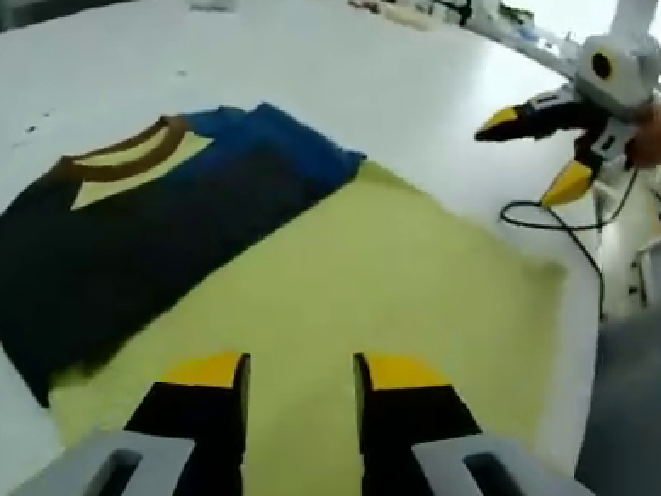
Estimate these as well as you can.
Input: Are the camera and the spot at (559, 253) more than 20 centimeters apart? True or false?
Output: True
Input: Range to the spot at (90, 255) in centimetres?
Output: 20.9
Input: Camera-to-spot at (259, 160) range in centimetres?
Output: 32.6
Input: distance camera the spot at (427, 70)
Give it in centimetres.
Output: 69.3
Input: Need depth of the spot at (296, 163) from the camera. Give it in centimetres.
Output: 33.4
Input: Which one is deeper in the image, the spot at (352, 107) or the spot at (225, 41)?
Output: spot at (225, 41)
